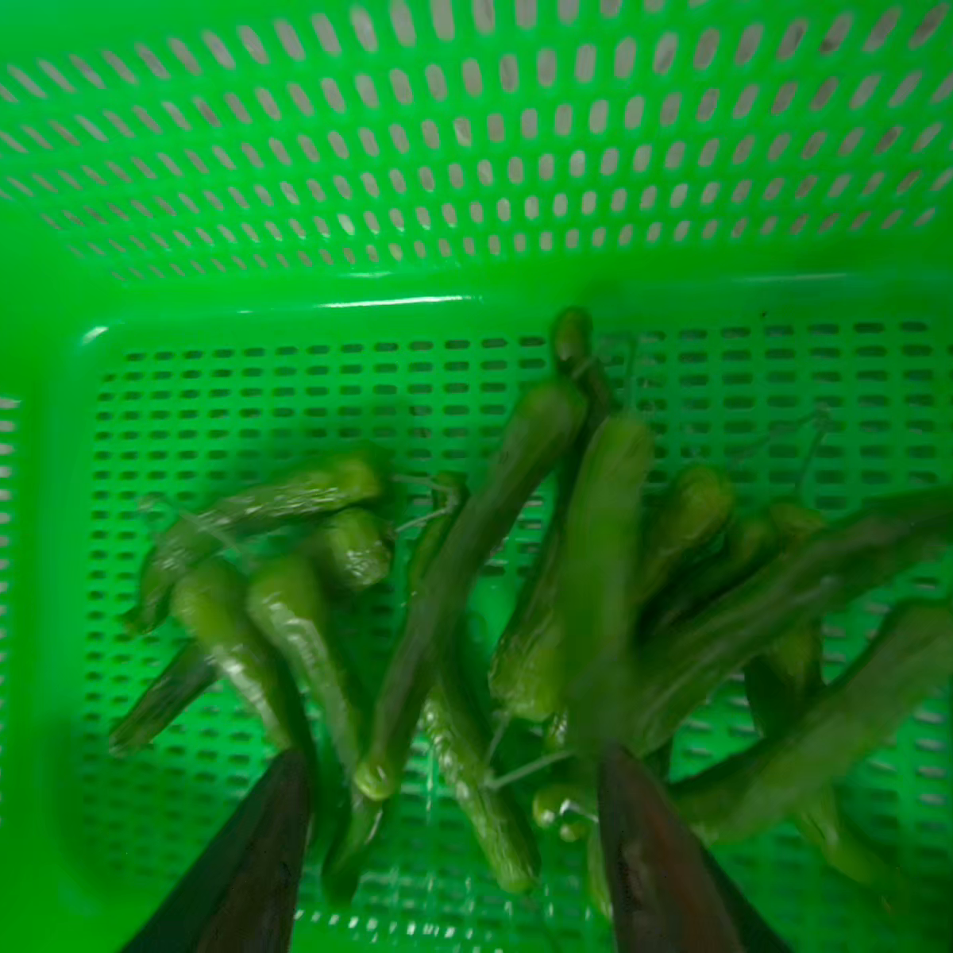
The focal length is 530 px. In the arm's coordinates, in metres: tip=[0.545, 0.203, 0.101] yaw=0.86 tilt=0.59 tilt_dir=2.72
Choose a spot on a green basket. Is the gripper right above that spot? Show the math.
Green basket: pixel (445, 167)
Going straight down, the gripper lands at: (489, 700)
Gap right in the picture ≈ -0.007 m
Gap up in the picture ≈ 0.119 m
Picture right, in the arm's axes = (cos(yaw), sin(yaw)) = (cos(0.86), sin(0.86)) = (0.652, 0.758)
Picture up, in the arm's axes = (-sin(yaw), cos(yaw)) = (-0.758, 0.652)
Move = gap right × picture right + gap up × picture up = -0.007 × (0.652, 0.758) + 0.119 × (-0.758, 0.652) = (-0.095, 0.072) m
Target = tip + move = (0.545, 0.203) + (-0.095, 0.072) = (0.450, 0.275) m
Distance to move = √((-0.095)² + 0.072²) = 0.119 m
Lined up (within 0.02 m)? 0.119 ≥ 0.02, so no
